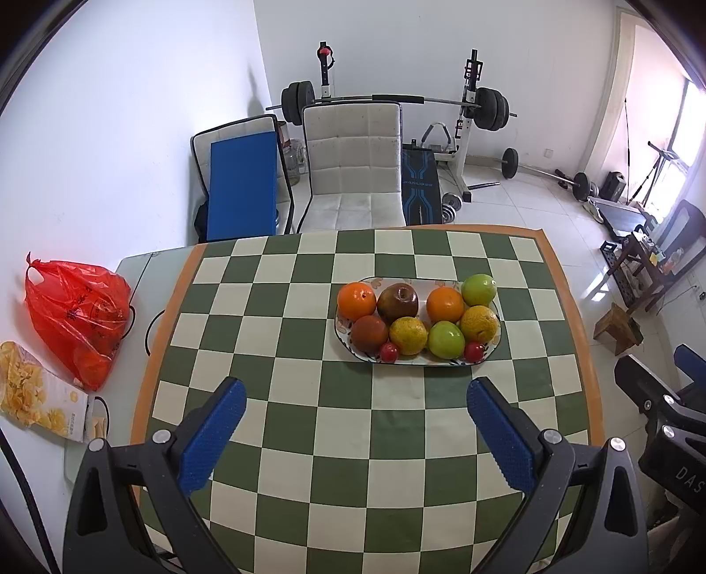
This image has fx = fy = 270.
1. Please tell me whether the point at x=518, y=114 or the point at x=358, y=522 is farther from the camera.
the point at x=518, y=114
2. In this picture, how far from the camera is the point at x=413, y=469 (cm)?
32.0 cm
3. Which is closer to where the photo was taken from, the point at x=351, y=445 or the point at x=365, y=214?
the point at x=351, y=445
4. So how far away from us is the point at x=331, y=188 in this picture (cm)?
112.7 cm
5. What's the depth to the point at x=432, y=406 (cm)?
37.0 cm
